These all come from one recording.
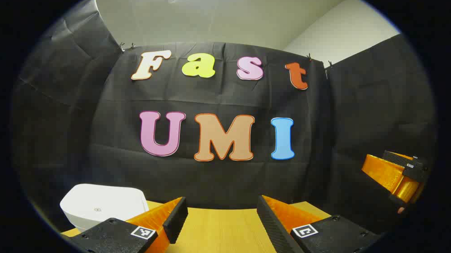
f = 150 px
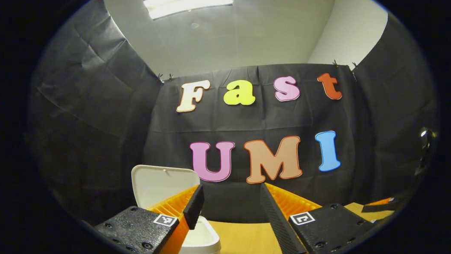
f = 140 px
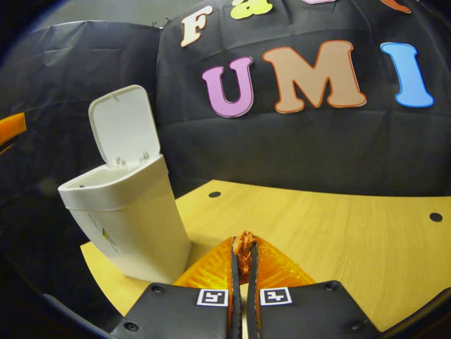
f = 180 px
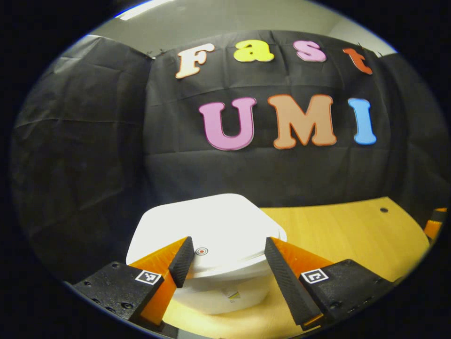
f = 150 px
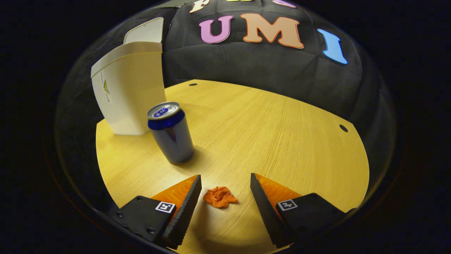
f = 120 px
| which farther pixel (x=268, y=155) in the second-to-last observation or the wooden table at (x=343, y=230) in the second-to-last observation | pixel (x=268, y=155) in the second-to-last observation |
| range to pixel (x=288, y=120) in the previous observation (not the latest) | 648mm |
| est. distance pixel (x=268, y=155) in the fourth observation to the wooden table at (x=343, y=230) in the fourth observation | 531mm |
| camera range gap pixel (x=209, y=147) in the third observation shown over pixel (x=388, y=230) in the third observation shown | 698mm |
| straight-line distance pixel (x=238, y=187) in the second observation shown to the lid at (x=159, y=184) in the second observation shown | 564mm |
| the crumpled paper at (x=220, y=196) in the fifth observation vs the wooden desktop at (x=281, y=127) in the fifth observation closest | the crumpled paper |
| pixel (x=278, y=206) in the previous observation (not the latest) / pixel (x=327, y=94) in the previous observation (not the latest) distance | 743mm |
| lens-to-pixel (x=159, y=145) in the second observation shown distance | 936mm |
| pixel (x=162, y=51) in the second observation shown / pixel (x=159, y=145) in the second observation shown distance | 1923mm |
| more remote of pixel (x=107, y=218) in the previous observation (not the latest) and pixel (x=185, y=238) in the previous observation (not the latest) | pixel (x=107, y=218) in the previous observation (not the latest) |
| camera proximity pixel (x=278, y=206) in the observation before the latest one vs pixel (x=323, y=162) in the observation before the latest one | pixel (x=323, y=162) in the observation before the latest one |
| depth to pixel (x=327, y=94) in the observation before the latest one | 535mm |
